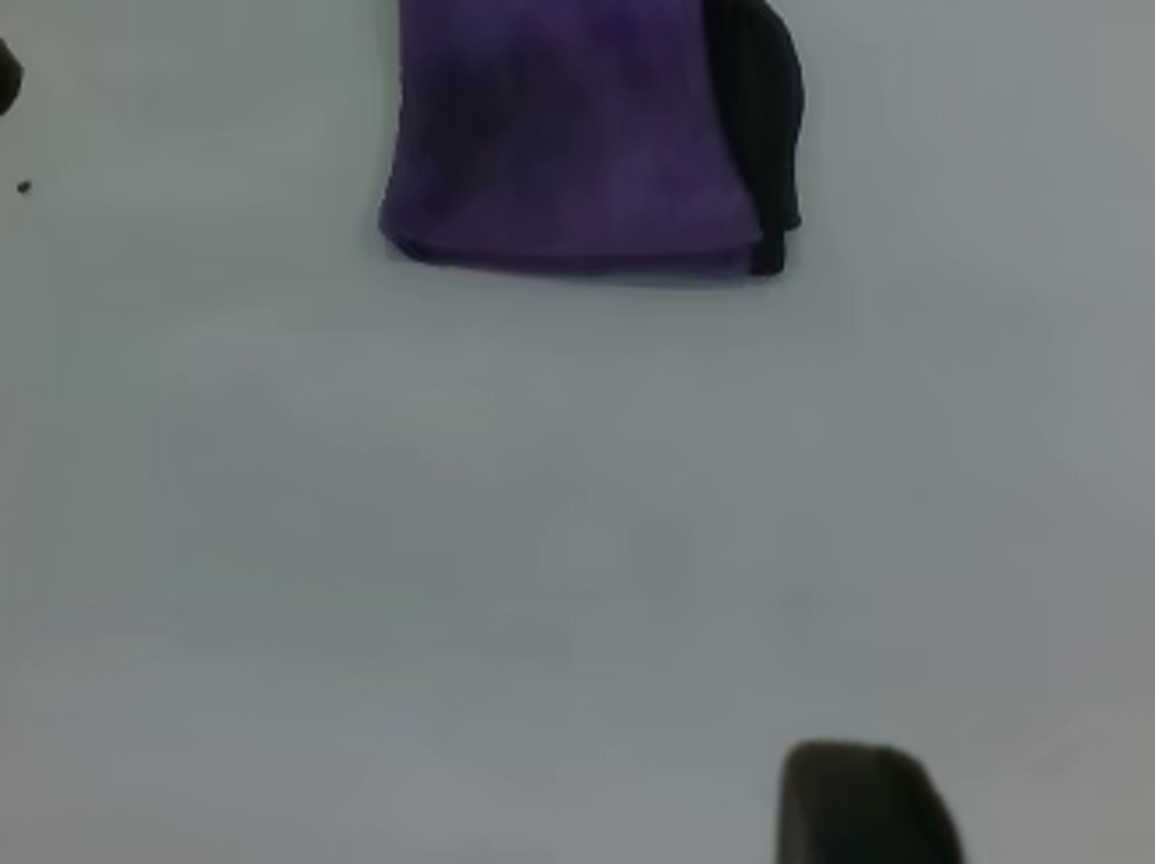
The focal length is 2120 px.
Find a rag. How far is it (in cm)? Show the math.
Position in the image: (579, 89)
Opposite edges: (400, 62), (796, 62)
Apparent size = 796 − 400 = 396 px
Real size ≈ 10.9 cm
Distance from the camera = focal length × real size ÷ apparent size = 2120 × 10.9 ÷ 396 = 58.4 cm
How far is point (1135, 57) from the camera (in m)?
0.580
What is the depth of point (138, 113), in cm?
59.8
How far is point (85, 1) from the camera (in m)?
0.620
